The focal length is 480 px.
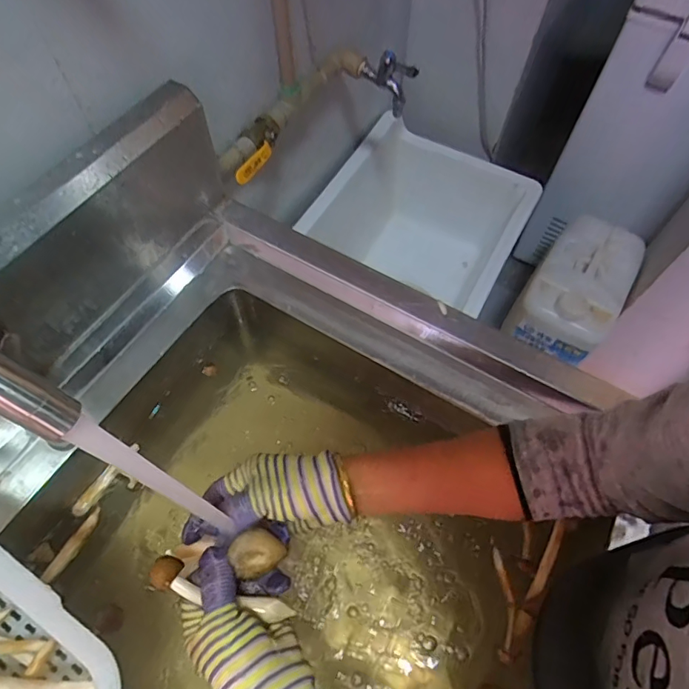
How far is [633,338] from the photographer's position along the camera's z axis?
1077 mm

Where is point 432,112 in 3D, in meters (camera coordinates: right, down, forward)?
(0.247, -0.653, 1.346)

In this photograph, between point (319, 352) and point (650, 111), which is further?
point (650, 111)

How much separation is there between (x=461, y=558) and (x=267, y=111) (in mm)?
665

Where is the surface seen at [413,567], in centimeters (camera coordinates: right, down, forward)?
(7.3, 23.5, 50.3)

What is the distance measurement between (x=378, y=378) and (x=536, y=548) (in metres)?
0.25

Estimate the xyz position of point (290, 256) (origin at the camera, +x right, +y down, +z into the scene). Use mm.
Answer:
(-67, -110, 596)

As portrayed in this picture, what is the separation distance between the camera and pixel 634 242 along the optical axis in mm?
1080

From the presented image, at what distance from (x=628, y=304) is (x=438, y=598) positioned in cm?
84.7

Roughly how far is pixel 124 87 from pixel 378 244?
90.4 cm

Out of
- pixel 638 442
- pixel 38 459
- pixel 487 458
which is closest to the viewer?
pixel 638 442

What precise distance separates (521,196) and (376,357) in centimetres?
75.9

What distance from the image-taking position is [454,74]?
1.21m

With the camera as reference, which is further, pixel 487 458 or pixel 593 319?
pixel 593 319

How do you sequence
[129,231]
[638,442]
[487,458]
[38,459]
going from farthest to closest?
[129,231] > [38,459] > [487,458] > [638,442]

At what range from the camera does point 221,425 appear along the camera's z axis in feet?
1.89

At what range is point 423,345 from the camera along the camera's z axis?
1.784 ft

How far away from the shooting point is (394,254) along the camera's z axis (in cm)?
137.0

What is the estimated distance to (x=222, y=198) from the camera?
0.63 meters

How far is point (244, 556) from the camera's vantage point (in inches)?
14.24

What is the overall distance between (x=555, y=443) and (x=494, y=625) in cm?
25.0

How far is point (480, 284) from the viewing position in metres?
1.38

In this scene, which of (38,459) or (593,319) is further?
(593,319)
